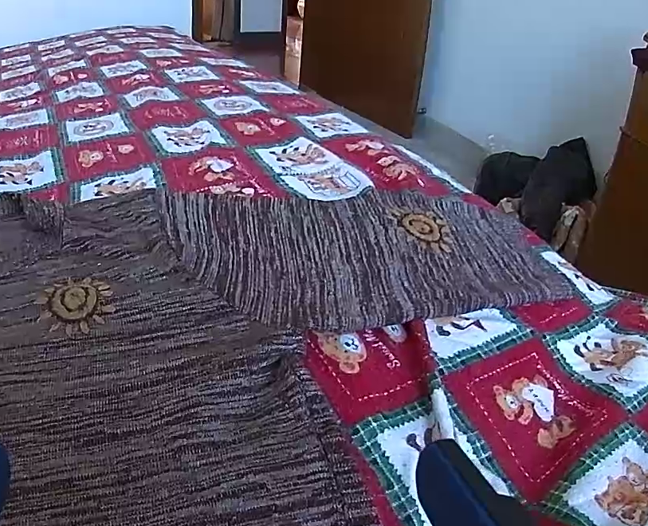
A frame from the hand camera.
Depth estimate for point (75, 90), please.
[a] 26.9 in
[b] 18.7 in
a

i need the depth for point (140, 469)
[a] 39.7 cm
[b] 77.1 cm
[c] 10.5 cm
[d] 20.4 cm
d

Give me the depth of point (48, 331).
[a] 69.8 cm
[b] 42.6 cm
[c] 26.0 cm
c

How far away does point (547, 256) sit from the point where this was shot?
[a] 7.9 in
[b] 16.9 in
b

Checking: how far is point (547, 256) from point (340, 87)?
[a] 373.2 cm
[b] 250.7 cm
b

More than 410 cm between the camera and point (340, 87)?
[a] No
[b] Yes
a

